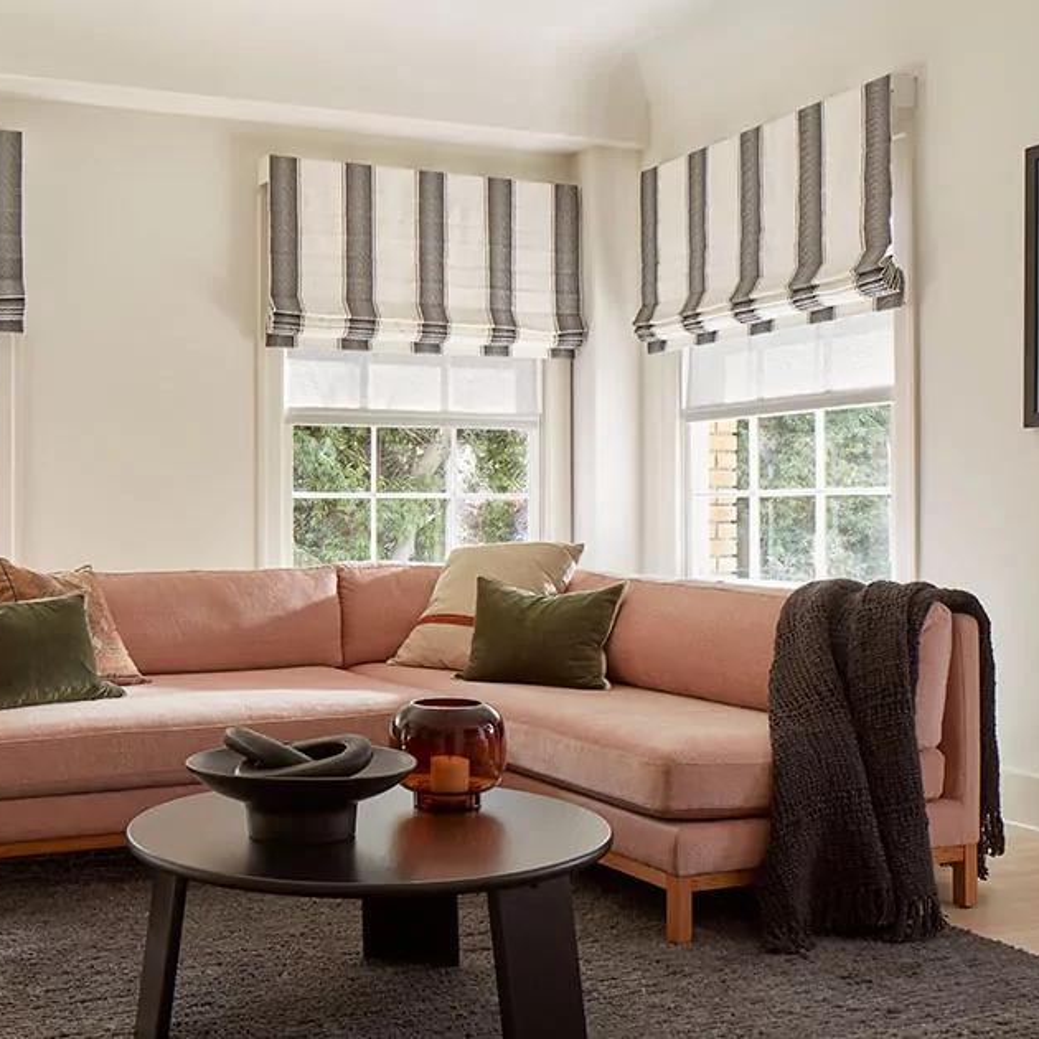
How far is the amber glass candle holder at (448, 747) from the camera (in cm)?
278.7
